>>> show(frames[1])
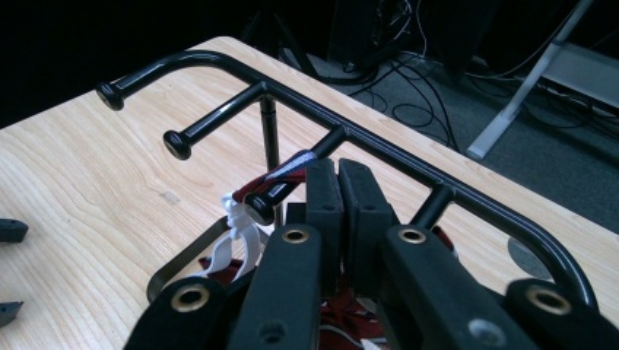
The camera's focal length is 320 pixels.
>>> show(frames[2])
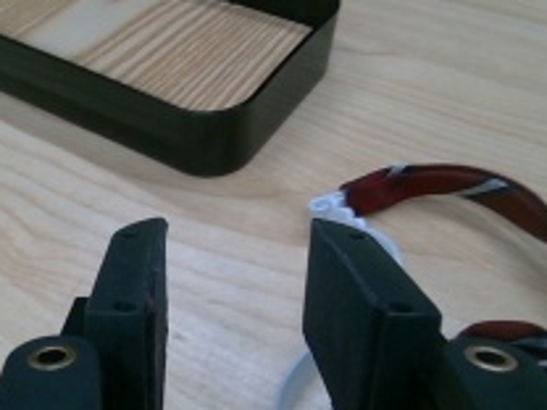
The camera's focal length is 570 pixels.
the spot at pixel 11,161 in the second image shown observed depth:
8 in
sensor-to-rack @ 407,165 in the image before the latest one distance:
5 in
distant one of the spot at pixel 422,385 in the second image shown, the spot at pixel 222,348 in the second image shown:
the spot at pixel 222,348 in the second image shown
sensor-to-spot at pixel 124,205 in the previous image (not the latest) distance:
13 in
